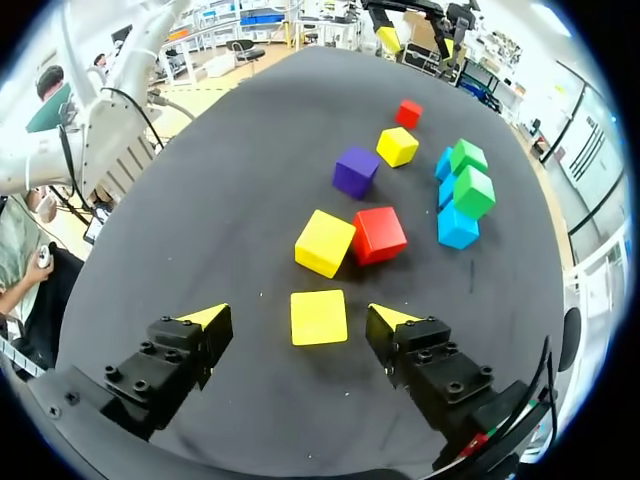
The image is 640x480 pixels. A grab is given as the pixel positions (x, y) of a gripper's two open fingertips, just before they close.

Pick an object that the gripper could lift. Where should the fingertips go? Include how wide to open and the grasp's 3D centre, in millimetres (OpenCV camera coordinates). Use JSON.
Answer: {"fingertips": [[276, 321], [354, 318]], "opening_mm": 50, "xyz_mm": [6, 57, 128]}

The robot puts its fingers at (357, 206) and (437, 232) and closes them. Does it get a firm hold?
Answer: No

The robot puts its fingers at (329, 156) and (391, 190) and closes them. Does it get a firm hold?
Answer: Yes

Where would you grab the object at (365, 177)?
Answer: [[330, 165], [380, 192]]

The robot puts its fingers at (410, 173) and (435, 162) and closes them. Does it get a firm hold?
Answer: No

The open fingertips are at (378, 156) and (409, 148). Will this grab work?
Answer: Yes

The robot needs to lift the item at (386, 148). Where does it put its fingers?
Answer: [[375, 133], [413, 175]]

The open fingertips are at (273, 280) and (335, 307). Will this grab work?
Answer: No

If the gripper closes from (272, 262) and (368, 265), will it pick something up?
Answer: No

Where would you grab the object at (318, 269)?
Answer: [[283, 242], [355, 278]]

